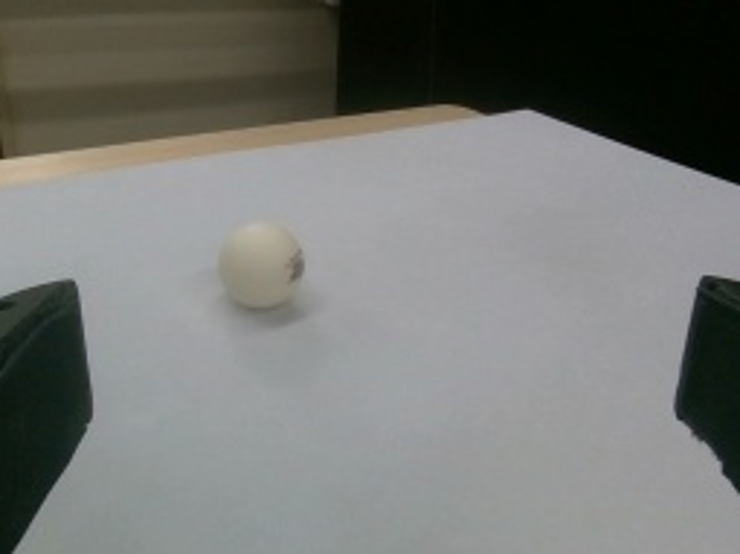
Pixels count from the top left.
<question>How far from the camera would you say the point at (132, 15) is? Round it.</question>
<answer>143 cm.</answer>
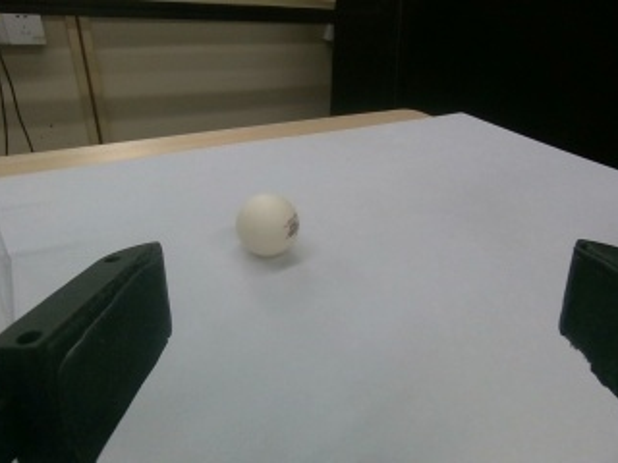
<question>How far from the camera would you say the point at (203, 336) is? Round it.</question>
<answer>21 cm.</answer>
